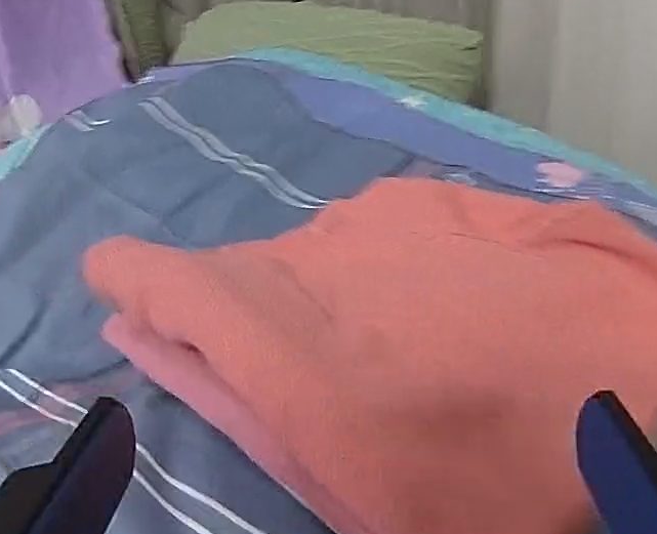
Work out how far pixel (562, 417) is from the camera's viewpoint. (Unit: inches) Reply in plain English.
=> Measured from the camera, pixel (562, 417) is 8.0 inches away.
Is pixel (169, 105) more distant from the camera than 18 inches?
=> Yep.
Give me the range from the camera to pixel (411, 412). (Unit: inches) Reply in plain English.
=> Pixel (411, 412) is at a depth of 7.8 inches.
